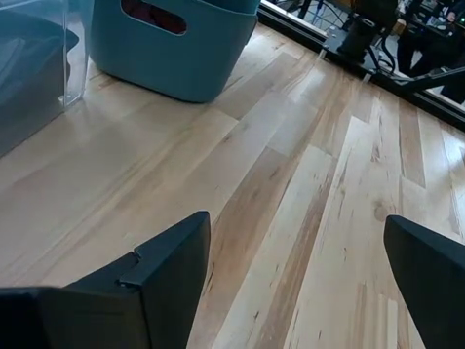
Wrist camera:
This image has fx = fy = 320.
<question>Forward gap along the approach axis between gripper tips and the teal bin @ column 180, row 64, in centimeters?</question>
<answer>~26 cm</answer>
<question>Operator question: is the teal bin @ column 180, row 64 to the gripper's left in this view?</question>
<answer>yes</answer>
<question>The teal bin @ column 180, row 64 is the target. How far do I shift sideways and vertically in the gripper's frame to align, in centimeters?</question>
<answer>left 12 cm, then up 5 cm</answer>
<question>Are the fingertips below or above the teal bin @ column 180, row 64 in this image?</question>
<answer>below</answer>
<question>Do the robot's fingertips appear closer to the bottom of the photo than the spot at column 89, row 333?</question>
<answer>no</answer>
